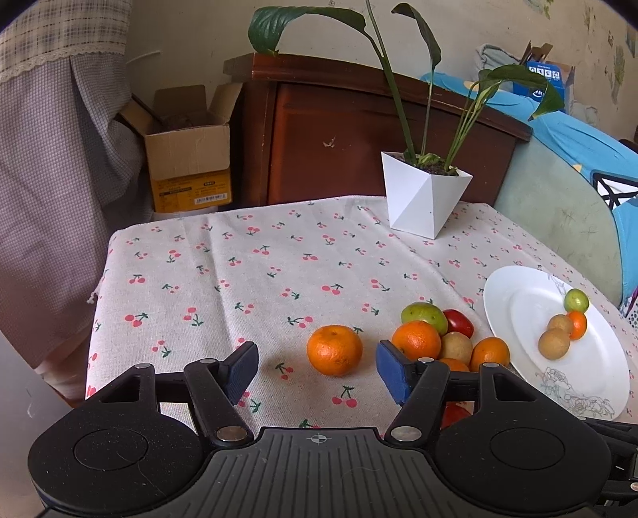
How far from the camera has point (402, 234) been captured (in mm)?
342

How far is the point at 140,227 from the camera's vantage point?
268 mm

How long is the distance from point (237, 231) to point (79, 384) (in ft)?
1.33

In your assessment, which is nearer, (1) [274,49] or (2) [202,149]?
(1) [274,49]

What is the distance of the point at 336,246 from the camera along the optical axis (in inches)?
11.61

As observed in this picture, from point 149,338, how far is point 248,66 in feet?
0.90

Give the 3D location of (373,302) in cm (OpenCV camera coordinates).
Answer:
(4.2, 2.1, 23.5)

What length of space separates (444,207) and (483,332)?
16.1 centimetres

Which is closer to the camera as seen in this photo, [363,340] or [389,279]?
[363,340]

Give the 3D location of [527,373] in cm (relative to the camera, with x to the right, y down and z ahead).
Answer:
(15.3, 7.2, 17.3)

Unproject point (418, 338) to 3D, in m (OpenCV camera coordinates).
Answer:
(0.060, 0.039, 0.173)

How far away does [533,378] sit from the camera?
16.9cm

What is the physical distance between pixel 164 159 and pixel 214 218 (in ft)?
0.52

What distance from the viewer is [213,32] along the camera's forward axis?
45.7 cm

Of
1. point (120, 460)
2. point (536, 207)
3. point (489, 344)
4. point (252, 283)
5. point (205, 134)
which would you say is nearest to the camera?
point (120, 460)

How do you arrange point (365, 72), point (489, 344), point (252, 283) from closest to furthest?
point (489, 344) → point (252, 283) → point (365, 72)

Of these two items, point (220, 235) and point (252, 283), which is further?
point (220, 235)

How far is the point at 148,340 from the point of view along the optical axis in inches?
6.53

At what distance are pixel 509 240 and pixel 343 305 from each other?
314mm

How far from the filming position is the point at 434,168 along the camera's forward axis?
0.981 ft

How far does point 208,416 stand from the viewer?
66 mm

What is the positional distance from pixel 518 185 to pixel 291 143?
44.0cm

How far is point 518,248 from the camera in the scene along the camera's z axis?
1.187 feet
